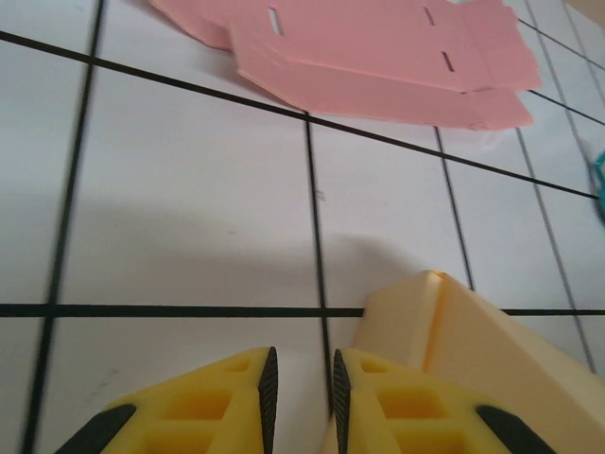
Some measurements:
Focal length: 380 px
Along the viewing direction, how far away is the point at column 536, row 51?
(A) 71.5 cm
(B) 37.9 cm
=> (B)
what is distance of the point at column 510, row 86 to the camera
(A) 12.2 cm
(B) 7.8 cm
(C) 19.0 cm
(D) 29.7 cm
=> (D)
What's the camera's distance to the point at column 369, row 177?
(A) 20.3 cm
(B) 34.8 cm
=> (A)
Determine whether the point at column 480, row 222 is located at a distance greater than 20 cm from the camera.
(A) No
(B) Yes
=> (B)
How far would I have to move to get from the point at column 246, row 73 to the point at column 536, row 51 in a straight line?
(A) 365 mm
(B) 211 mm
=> (A)
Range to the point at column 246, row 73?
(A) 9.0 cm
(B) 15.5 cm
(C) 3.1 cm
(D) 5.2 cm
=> (B)
